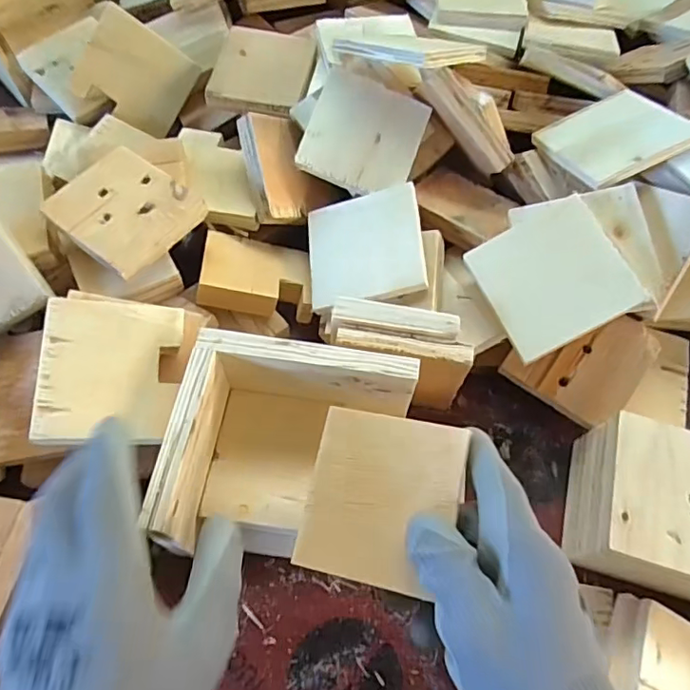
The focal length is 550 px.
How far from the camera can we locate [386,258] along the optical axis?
41.6 cm

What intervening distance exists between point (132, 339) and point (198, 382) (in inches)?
2.34

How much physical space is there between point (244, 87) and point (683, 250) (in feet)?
1.25

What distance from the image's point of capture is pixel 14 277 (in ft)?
1.26

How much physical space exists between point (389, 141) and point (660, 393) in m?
0.29

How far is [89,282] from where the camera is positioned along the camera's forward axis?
41.1cm

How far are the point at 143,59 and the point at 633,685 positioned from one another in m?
0.60

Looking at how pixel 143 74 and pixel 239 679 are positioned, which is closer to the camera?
pixel 239 679

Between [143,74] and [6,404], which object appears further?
[143,74]

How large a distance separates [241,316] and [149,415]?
123mm

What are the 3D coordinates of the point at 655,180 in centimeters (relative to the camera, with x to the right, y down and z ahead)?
(23.9, -12.7, 42.4)

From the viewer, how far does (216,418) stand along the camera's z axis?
371mm

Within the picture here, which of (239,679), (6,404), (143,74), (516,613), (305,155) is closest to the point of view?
(516,613)

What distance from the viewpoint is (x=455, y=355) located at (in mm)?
361

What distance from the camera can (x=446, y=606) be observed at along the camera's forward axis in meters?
0.25

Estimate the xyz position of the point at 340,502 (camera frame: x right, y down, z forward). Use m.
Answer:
(-0.002, 0.088, 0.307)

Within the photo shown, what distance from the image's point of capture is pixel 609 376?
1.325 feet

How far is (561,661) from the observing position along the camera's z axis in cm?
23.1

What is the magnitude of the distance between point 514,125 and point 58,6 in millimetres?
520

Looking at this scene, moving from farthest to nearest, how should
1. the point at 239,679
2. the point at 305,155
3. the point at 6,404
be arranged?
the point at 305,155
the point at 6,404
the point at 239,679

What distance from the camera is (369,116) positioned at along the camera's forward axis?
44.8 cm

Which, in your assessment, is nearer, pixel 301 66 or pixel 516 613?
pixel 516 613

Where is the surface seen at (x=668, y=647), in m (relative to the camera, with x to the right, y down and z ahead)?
(0.194, 0.182, 0.330)
